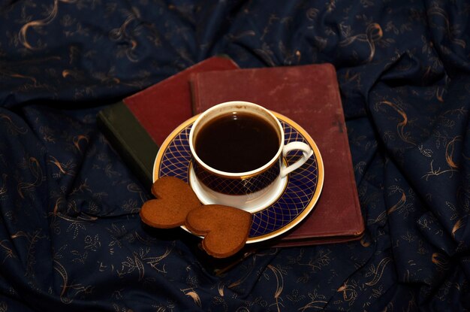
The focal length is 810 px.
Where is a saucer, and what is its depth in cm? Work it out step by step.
Location: (273, 208)
Edge pixels: (158, 152), (318, 196)
Size in the image = √((318 − 158)² + (196 − 152)²) = 166 px
Physical size ≈ 14.8 cm
Distance from the camera = focal length × physical size / size in the image = 810 × 14.8 / 166 = 72.2 cm
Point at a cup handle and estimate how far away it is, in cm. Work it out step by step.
Location: (300, 160)
Edge pixels: (281, 176), (305, 143)
Size in the image = √((305 − 281)² + (176 − 143)²) = 41 px
Physical size ≈ 3.5 cm
Distance from the camera = focal length × physical size / size in the image = 810 × 3.5 / 41 = 69.1 cm
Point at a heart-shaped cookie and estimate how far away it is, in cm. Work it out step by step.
Location: (220, 228)
Edge pixels: (186, 216), (247, 237)
Size in the image = √((247 − 186)² + (237 − 216)²) = 65 px
Physical size ≈ 5.3 cm
Distance from the camera = focal length × physical size / size in the image = 810 × 5.3 / 65 = 66.0 cm
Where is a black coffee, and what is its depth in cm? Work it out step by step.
Location: (236, 143)
Edge pixels: (194, 145), (278, 140)
Size in the image = √((278 − 194)² + (145 − 140)²) = 84 px
Physical size ≈ 7.2 cm
Distance from the camera = focal length × physical size / size in the image = 810 × 7.2 / 84 = 69.4 cm
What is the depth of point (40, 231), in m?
0.73
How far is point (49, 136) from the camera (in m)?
0.80
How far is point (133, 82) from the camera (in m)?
0.85
